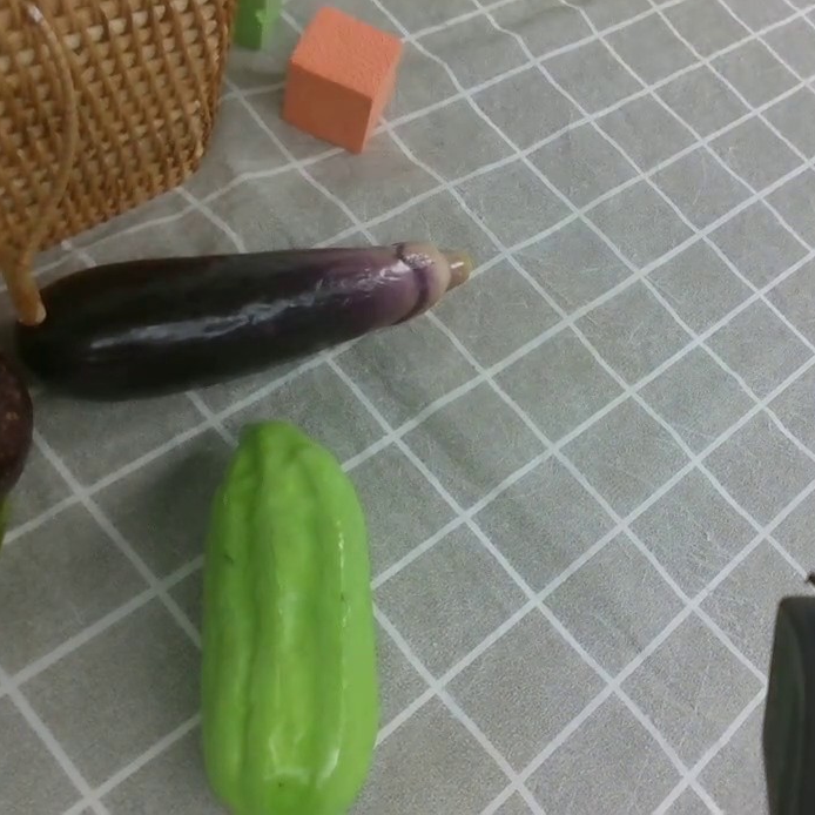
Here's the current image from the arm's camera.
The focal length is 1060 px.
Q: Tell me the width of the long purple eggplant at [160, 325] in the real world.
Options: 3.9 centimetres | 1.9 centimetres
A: 3.9 centimetres
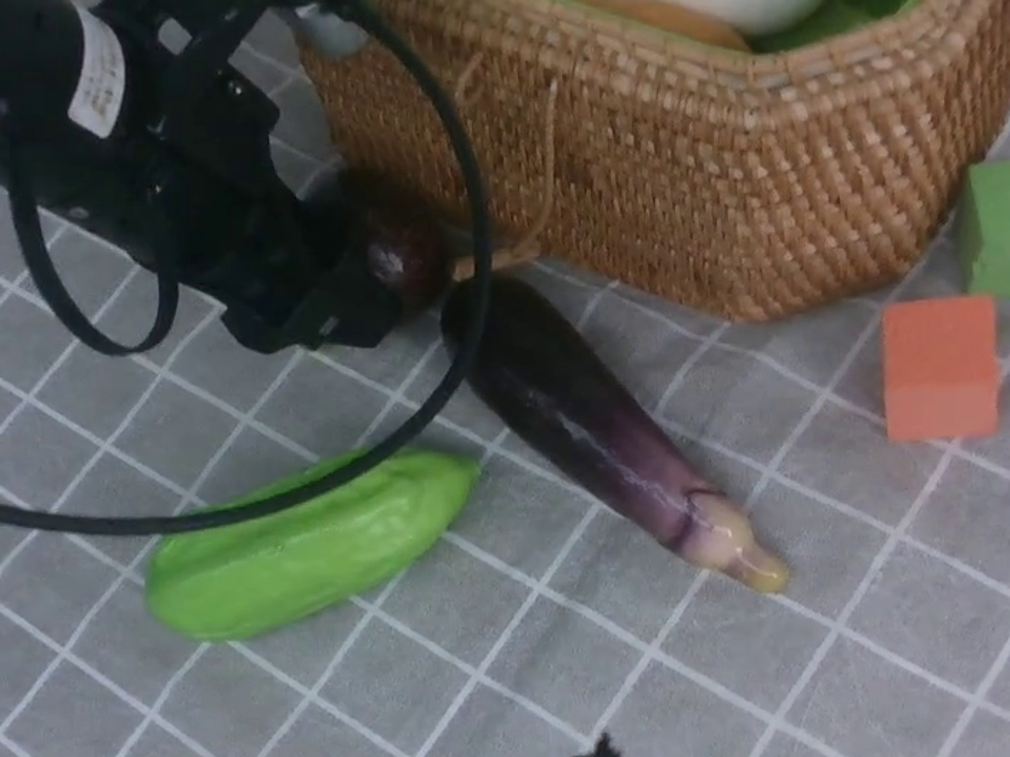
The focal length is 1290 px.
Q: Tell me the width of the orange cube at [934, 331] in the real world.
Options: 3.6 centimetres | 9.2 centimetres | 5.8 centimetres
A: 3.6 centimetres
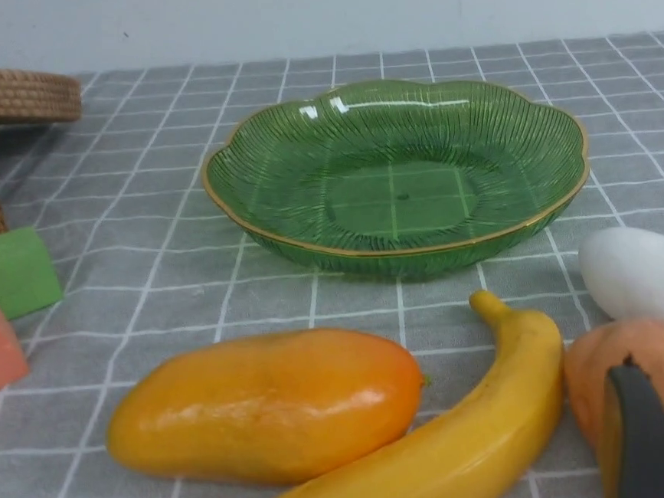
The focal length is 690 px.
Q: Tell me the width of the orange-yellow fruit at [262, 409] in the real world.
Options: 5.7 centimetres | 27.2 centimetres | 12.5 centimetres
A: 5.7 centimetres
